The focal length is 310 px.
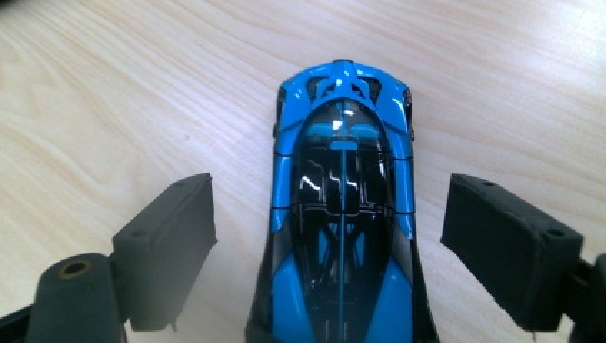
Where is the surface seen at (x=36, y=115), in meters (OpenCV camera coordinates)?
(-0.168, -0.035, 0.195)

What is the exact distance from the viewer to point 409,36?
0.635 ft

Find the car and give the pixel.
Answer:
(343,215)

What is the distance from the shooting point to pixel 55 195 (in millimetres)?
173

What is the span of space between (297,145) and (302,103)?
0.086 feet

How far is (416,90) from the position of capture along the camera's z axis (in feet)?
0.587

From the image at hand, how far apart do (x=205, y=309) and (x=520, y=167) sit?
0.172m

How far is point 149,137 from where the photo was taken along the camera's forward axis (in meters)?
0.182

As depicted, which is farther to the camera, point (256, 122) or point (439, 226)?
point (256, 122)

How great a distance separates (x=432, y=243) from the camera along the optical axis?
0.485 feet

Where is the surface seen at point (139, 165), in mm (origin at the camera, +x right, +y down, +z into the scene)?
(-93, -3, 176)

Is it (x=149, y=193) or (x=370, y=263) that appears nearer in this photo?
(x=370, y=263)

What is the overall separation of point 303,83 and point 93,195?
13.4cm

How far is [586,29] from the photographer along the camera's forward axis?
0.185 metres

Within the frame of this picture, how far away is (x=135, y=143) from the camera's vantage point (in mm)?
181

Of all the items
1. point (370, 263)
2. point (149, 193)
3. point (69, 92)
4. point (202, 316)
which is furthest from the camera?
point (69, 92)

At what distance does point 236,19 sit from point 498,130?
176 mm

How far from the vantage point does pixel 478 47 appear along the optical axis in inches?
7.34
